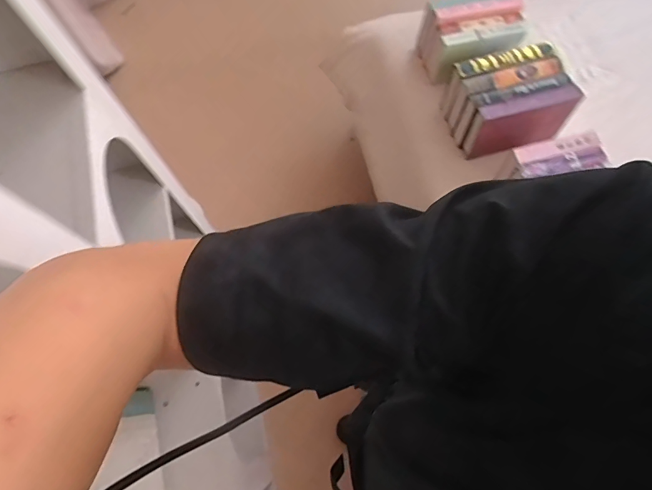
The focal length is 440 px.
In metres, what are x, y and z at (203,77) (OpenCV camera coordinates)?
(-0.611, -0.835, 2.167)

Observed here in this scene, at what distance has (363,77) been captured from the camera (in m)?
1.49

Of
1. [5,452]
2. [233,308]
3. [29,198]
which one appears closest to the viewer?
[5,452]

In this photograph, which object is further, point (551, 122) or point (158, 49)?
point (158, 49)

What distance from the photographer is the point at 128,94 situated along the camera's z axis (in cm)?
217.7

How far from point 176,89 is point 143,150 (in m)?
1.43

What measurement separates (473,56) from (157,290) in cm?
124.8

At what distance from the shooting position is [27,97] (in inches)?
28.52

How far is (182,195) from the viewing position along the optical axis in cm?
117.5

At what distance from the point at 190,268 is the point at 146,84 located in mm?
2340

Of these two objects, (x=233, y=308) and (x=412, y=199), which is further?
(x=412, y=199)

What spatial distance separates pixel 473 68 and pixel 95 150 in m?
0.94

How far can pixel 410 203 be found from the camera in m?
1.29

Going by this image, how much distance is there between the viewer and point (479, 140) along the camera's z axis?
1.22 metres

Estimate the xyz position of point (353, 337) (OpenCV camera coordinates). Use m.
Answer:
(0.011, 0.037, 0.172)

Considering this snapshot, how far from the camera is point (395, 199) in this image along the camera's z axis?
1.31 m

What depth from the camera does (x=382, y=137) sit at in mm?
1420

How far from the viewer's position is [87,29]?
6.375 ft

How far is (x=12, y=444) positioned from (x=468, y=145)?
1275mm

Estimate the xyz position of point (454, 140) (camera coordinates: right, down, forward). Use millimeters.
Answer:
(374, -304, 1267)

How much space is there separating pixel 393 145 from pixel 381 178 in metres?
0.11

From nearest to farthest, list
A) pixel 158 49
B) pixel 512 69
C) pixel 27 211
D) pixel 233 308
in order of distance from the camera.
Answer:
pixel 233 308
pixel 27 211
pixel 512 69
pixel 158 49

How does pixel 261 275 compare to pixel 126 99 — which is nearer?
pixel 261 275
